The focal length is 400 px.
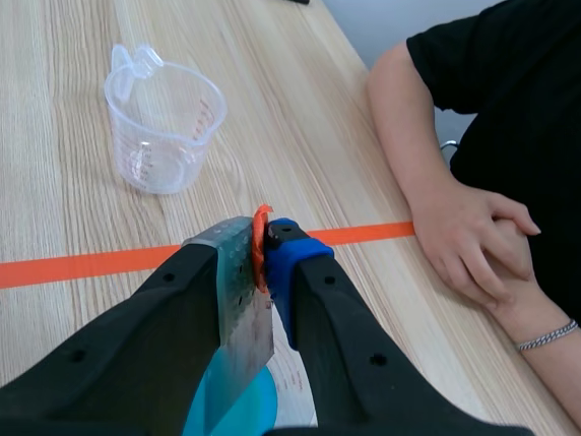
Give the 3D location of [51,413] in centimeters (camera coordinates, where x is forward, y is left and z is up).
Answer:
(5.3, 3.2, -2.6)

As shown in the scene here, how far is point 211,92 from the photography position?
1.160 ft

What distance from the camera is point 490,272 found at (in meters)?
0.404

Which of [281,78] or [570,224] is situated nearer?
[570,224]

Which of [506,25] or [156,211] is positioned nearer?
[156,211]

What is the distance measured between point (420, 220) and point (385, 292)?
0.112m

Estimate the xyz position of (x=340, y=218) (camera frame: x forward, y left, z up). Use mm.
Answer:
(444, -56, 0)

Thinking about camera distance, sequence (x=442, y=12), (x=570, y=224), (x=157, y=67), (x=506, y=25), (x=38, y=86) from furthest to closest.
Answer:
1. (x=442, y=12)
2. (x=506, y=25)
3. (x=570, y=224)
4. (x=38, y=86)
5. (x=157, y=67)

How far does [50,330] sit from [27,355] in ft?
0.063

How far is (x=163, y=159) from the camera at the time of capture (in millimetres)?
319

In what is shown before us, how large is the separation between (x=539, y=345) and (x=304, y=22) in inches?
23.66

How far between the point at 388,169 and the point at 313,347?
0.473 meters

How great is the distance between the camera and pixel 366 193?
1.592ft

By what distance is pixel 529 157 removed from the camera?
49.5 centimetres

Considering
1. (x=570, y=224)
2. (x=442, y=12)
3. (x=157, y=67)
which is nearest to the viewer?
(x=157, y=67)

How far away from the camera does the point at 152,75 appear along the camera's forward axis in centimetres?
35.0

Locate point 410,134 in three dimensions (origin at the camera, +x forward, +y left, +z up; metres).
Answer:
(0.514, -0.156, 0.108)

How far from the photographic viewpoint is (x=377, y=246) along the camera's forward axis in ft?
1.439

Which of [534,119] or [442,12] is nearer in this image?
[534,119]

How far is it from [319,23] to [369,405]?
756mm

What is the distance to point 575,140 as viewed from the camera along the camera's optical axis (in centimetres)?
45.6

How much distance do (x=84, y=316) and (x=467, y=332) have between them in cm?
36.3

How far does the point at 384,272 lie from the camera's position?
0.420 metres
